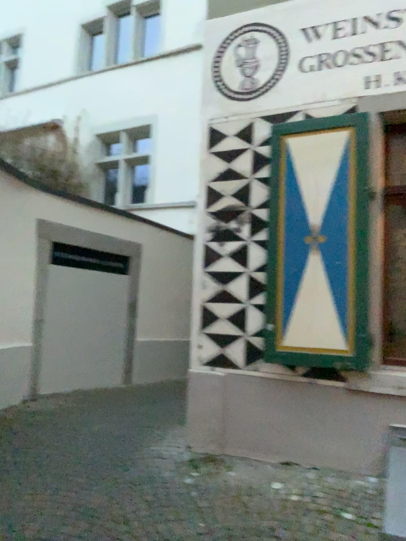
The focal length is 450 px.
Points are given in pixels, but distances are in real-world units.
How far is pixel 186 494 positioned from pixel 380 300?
75.0 inches

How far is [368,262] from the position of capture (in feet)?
10.8

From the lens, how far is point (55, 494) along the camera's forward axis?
2.77 meters

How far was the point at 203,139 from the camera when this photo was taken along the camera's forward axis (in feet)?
13.5

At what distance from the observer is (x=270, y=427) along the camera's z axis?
355 cm

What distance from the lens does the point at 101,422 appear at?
169 inches

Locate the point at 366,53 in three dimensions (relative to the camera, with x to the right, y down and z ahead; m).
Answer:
(1.27, -1.64, 3.51)

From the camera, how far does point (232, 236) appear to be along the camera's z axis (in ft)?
12.7

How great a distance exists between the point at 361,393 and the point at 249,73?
2.78m

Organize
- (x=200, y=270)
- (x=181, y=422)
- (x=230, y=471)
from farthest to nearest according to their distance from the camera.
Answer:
(x=181, y=422) > (x=200, y=270) > (x=230, y=471)

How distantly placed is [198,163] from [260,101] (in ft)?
2.48

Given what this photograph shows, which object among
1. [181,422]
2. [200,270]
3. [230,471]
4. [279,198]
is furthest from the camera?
[181,422]

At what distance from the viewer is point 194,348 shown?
3902mm

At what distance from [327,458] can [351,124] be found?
8.21 feet

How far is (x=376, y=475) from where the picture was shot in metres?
3.09

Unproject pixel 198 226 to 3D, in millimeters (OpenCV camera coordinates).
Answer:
(-30, -344, 4047)

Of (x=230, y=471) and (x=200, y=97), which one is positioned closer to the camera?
(x=230, y=471)

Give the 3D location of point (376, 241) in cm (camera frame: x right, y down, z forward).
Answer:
(127, -17, 331)

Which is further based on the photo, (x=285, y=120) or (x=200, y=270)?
(x=200, y=270)

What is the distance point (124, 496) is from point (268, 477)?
101 cm

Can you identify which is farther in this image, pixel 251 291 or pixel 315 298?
pixel 251 291

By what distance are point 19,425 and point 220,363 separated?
6.17 ft

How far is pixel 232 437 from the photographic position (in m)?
3.66
